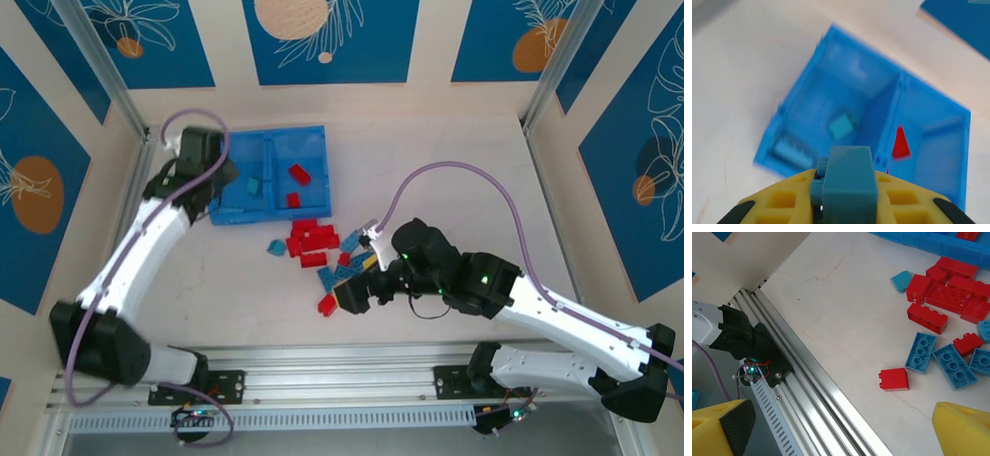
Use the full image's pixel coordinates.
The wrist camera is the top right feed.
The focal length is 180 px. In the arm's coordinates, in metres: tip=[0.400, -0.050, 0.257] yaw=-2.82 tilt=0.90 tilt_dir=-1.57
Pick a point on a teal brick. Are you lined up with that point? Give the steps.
Teal brick: at (847, 179)
Going straight down, the gripper lands at: (844, 179)
Offset right in the image ≈ -0.009 m
Offset up in the image ≈ 0.000 m
Image right, in the arm's axes = (cos(yaw), sin(yaw)) = (cos(-2.82), sin(-2.82)) = (-0.949, -0.316)
Image up, in the arm's axes = (-sin(yaw), cos(yaw)) = (0.316, -0.949)
Move = offset right · image right + offset up · image up = -0.009 · (-0.949, -0.316) + 0.000 · (0.316, -0.949) = (0.009, 0.003) m
Goal = tip + move = (0.400, -0.050) + (0.009, 0.003) = (0.409, -0.047) m
Distance to move = √(0.009² + 0.003²) = 0.009 m
Lined up (within 0.02 m)? 0.009 < 0.02, so yes
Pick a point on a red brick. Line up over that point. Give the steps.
Red brick: at (900, 143)
Going straight down, the gripper lands at: (844, 179)
Offset right in the image ≈ 0.204 m
Offset up in the image ≈ 0.075 m
Image right, in the arm's axes = (cos(yaw), sin(yaw)) = (cos(-2.82), sin(-2.82)) = (-0.949, -0.316)
Image up, in the arm's axes = (-sin(yaw), cos(yaw)) = (0.316, -0.949)
Move = offset right · image right + offset up · image up = 0.204 · (-0.949, -0.316) + 0.075 · (0.316, -0.949) = (-0.170, -0.136) m
Goal = tip + move = (0.400, -0.050) + (-0.170, -0.136) = (0.230, -0.186) m
Distance to move = √((-0.170)² + (-0.136)²) = 0.218 m
Lined up before the move (within 0.02 m)? 0.218 ≥ 0.02, so no
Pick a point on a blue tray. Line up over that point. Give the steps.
Blue tray: at (792, 100)
Going straight down, the gripper lands at: (844, 179)
Offset right in the image ≈ -0.020 m
Offset up in the image ≈ 0.101 m
Image right, in the arm's axes = (cos(yaw), sin(yaw)) = (cos(-2.82), sin(-2.82)) = (-0.949, -0.316)
Image up, in the arm's axes = (-sin(yaw), cos(yaw)) = (0.316, -0.949)
Move = offset right · image right + offset up · image up = -0.020 · (-0.949, -0.316) + 0.101 · (0.316, -0.949) = (0.051, -0.090) m
Goal = tip + move = (0.400, -0.050) + (0.051, -0.090) = (0.451, -0.140) m
Distance to move = √(0.051² + (-0.090)²) = 0.103 m
Lined up before the move (within 0.02 m)? 0.103 ≥ 0.02, so no
